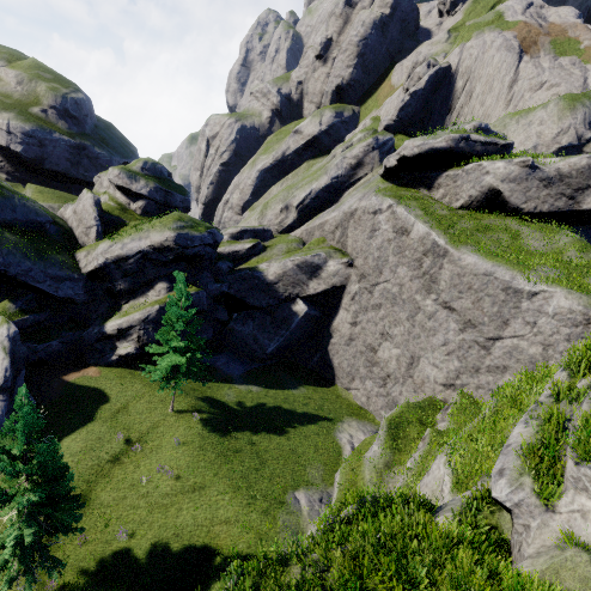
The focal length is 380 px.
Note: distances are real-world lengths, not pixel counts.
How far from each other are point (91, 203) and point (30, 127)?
73.6 feet

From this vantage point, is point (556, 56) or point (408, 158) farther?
point (556, 56)

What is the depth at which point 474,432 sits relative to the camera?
18.7m

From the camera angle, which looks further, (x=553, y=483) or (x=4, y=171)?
(x=4, y=171)

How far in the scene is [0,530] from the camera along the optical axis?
19.5 metres

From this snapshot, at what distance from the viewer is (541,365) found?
21541 millimetres

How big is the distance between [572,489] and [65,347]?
114 feet

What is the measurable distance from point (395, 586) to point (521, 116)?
46071mm

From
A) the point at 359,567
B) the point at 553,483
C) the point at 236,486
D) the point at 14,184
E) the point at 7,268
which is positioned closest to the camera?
the point at 359,567

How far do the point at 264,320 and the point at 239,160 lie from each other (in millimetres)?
40999

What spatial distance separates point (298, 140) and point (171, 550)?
58249mm

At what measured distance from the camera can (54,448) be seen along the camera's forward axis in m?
14.2

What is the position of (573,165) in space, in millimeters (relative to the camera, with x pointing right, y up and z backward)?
(20215, 9458, -30450)

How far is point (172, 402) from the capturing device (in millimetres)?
27252

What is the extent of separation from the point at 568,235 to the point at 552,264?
551 cm

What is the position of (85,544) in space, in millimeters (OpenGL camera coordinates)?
(-11357, -13470, -19264)

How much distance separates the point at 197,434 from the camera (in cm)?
2575

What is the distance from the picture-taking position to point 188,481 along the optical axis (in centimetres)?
2243

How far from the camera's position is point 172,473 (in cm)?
2240

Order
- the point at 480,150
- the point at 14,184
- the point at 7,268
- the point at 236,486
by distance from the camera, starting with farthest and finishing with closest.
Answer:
the point at 14,184 → the point at 480,150 → the point at 7,268 → the point at 236,486

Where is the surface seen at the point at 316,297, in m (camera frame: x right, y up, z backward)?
(1.90, -0.25, -38.47)

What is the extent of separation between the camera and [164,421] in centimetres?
2689

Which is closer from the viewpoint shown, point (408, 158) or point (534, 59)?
point (408, 158)
